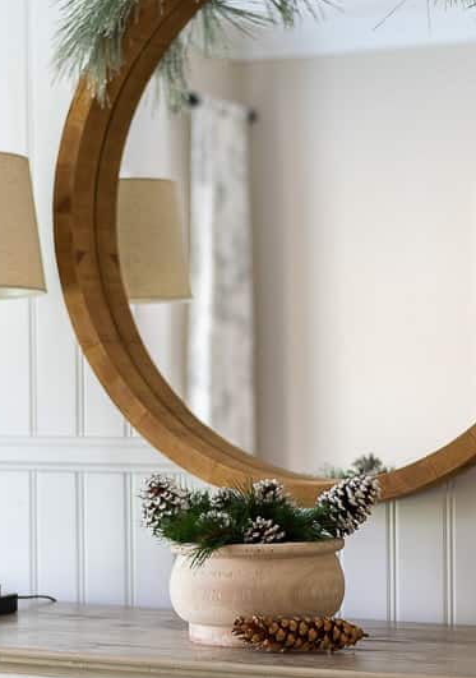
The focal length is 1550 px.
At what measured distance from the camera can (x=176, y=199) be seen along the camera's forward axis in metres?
2.54

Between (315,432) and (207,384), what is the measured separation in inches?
8.4

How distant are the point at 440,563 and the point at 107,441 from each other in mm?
611

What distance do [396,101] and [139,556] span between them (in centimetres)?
85

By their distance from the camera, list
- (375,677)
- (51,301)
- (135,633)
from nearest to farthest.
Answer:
(375,677) → (135,633) → (51,301)

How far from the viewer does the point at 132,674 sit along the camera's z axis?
202 cm

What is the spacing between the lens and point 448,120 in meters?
2.35

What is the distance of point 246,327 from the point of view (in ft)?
8.06

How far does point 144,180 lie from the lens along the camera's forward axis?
2582 mm

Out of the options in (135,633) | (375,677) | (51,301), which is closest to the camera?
(375,677)

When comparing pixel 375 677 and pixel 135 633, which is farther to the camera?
pixel 135 633

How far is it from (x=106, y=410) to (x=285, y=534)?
0.59 metres

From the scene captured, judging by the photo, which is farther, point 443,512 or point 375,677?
point 443,512

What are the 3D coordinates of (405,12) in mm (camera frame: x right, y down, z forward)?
(253, -494, 2365)

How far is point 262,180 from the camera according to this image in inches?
97.3

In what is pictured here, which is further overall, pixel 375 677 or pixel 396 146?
pixel 396 146

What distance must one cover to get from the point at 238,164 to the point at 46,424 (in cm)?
57

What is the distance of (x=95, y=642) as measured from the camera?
6.98 ft

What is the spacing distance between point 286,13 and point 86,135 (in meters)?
0.39

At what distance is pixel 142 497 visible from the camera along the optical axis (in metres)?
2.15

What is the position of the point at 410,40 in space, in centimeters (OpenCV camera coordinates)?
(26, -45, 236)

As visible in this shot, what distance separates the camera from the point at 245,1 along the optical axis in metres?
2.49

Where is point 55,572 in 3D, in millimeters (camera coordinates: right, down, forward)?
(-312, 399, 2653)
